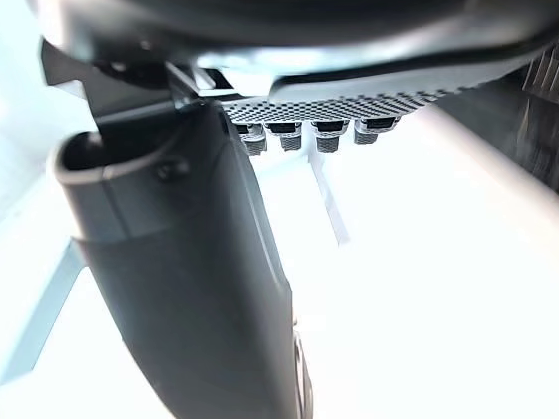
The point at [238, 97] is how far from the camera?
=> 2.6 inches.
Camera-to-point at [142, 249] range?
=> 2.1 inches.
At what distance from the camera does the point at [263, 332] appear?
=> 2.7 inches.
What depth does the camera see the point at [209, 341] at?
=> 2.5 inches.
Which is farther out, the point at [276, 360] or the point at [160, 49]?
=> The point at [276, 360].
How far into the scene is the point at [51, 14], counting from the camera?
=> 1.8 inches.
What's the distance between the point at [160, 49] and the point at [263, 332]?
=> 2.3 inches.
